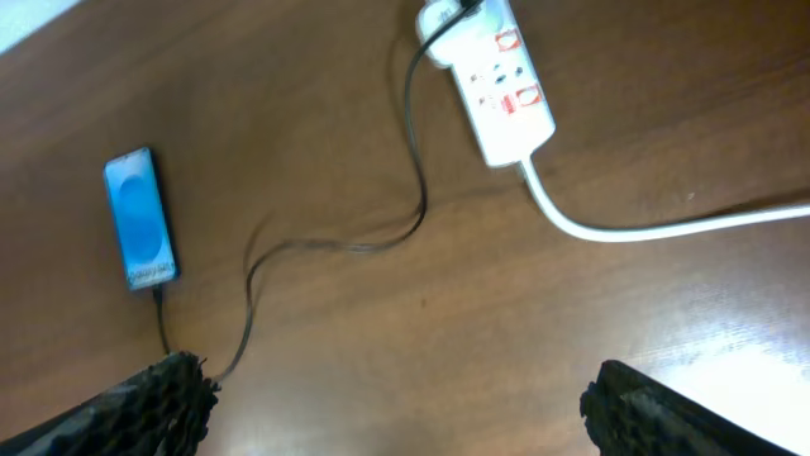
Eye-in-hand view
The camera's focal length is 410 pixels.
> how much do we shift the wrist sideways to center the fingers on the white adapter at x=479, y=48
6.9 cm right.
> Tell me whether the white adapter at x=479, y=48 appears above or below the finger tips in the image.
Above.
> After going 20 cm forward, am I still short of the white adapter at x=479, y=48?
Yes.
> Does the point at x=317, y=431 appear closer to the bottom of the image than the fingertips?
Yes.
